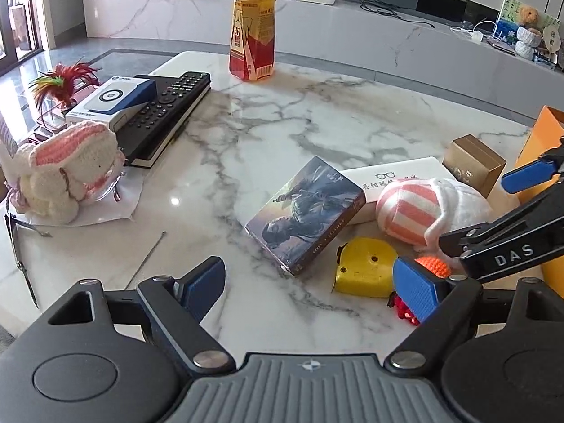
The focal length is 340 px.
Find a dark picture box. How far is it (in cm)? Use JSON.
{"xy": [304, 214], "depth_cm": 26.2}
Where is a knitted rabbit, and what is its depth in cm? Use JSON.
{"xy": [67, 169], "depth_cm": 24.2}
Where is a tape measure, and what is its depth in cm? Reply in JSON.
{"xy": [365, 270], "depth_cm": 25.2}
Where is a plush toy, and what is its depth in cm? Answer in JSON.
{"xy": [422, 209], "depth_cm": 25.5}
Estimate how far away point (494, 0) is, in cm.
148.0
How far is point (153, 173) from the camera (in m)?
0.333
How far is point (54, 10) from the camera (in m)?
1.619
